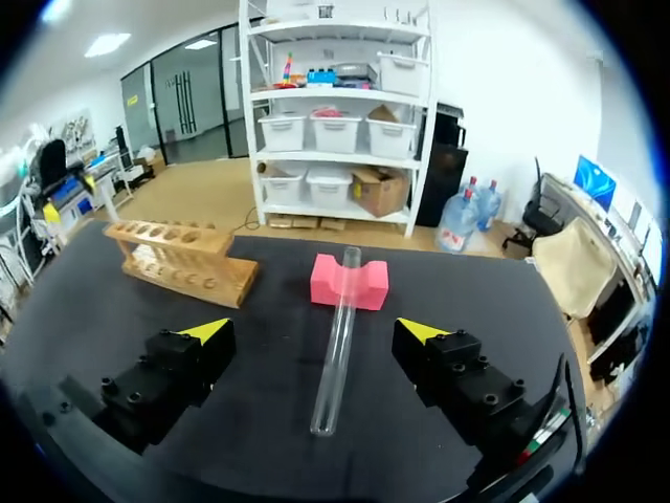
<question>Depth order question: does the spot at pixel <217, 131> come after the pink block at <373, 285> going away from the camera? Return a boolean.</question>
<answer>true</answer>
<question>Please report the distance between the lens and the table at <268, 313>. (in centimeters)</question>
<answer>23.3 centimeters</answer>
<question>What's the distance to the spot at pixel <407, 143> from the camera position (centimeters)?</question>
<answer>116.9 centimeters</answer>
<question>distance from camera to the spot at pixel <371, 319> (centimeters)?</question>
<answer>23.0 centimeters</answer>
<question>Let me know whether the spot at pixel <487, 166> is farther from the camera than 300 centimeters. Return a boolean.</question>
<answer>false</answer>
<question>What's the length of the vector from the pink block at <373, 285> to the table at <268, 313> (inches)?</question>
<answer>4.6 inches</answer>
